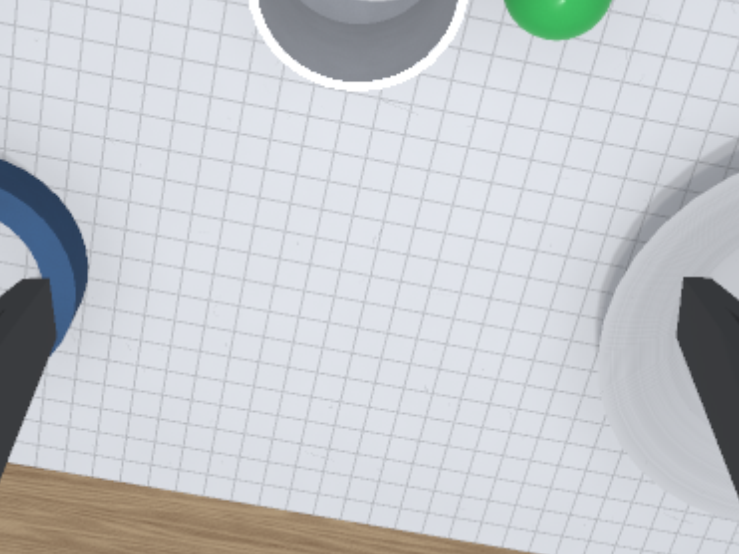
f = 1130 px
Tell me the distance from the viewpoint to the spot at column 311, row 198. [cm] Digits only. Answer: 49.3
Determine whether the spot at column 156, row 473 is positioned at a distance of less than 100 cm from the camera. Answer yes or no. Answer: Yes
How far does the spot at column 134, row 134 sit from the spot at column 86, row 387, in cm? Digits only. Answer: 13.3
Let me know the depth of the spot at column 108, row 6. [cm] Digits only. Answer: 45.3
What's the z-distance of the spot at column 134, row 134 from the camera, in cm? Digits only. Answer: 47.9
